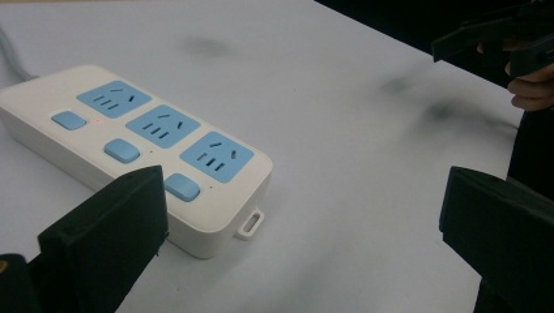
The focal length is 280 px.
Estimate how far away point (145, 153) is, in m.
0.161
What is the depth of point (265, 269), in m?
0.160
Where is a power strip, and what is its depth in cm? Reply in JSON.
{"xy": [144, 138], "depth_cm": 16.9}
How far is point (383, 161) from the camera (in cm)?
25.9
